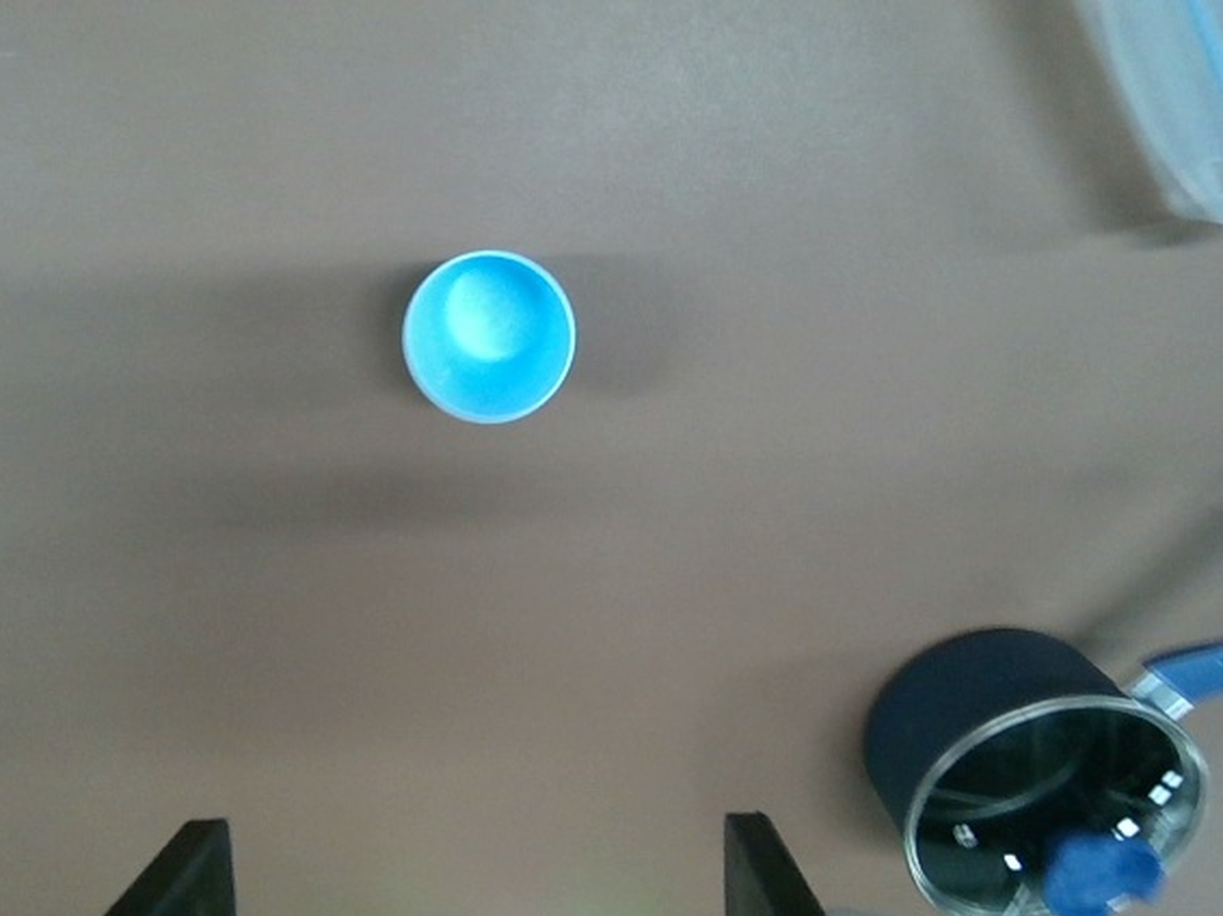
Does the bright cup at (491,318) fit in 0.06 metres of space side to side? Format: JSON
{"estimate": false}
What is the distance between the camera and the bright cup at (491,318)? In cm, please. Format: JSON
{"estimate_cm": 43.5}
